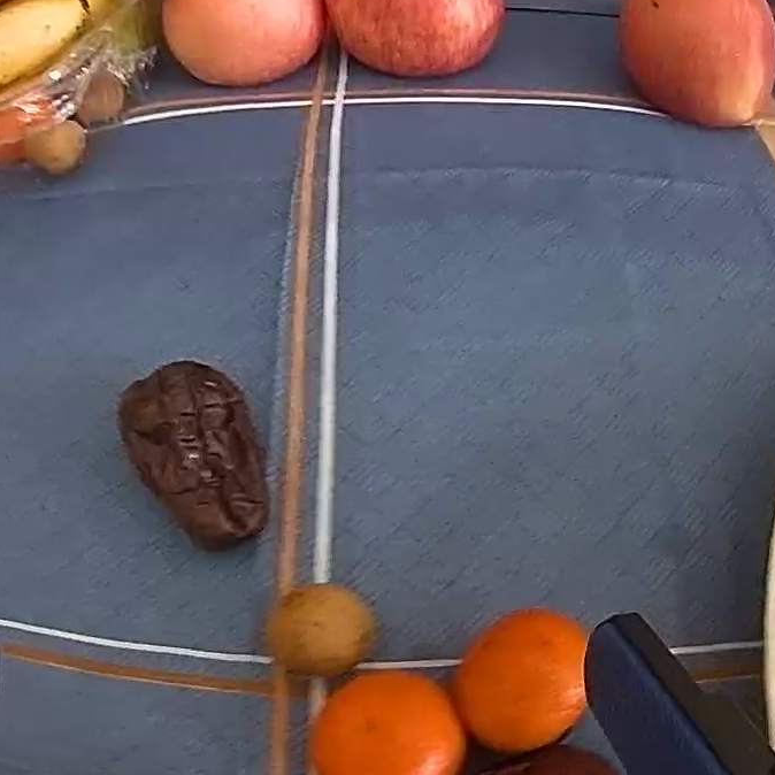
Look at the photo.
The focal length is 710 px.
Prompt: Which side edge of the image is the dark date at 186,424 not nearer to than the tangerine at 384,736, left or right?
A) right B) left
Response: A)

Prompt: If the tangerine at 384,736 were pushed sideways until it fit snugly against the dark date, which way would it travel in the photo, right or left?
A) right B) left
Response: B)

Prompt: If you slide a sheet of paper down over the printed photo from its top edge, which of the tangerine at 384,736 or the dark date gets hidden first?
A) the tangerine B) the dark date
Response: B)

